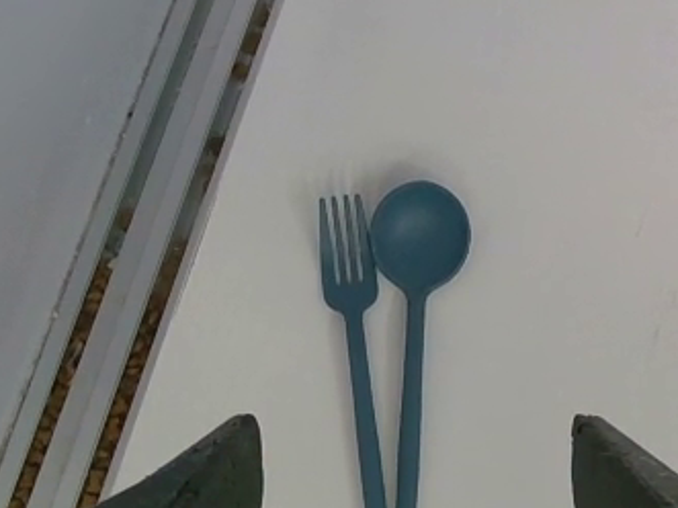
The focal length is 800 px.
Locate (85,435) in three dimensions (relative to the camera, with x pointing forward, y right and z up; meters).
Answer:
(0.354, -0.110, -0.080)

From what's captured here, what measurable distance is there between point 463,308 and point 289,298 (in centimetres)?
7.4

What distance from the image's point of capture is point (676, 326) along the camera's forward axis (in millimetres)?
326

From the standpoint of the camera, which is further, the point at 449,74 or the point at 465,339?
the point at 449,74

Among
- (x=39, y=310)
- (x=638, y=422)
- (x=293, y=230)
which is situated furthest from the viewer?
(x=39, y=310)

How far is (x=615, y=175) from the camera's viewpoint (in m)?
0.347

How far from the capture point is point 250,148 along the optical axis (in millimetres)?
361

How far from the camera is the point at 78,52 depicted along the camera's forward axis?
359 millimetres

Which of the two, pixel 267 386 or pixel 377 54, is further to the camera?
pixel 377 54

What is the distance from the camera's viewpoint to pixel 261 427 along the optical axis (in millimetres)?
327

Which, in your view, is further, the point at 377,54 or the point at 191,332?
the point at 377,54

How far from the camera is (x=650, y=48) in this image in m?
0.363

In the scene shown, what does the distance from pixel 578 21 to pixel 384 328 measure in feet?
0.556

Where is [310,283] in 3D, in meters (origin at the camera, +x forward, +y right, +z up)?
(0.342, -0.011, -0.013)

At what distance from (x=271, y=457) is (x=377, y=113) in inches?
6.15

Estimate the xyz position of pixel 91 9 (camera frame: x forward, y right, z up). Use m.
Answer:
(0.361, -0.104, 0.102)

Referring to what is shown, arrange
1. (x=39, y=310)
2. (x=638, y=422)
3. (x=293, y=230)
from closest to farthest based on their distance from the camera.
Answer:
1. (x=638, y=422)
2. (x=293, y=230)
3. (x=39, y=310)

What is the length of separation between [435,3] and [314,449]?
0.685 ft

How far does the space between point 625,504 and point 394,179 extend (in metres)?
0.258

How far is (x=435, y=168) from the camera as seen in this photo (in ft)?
1.158

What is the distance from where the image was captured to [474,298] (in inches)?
13.22

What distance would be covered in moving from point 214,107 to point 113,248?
0.083 meters

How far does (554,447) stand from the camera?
0.316 metres
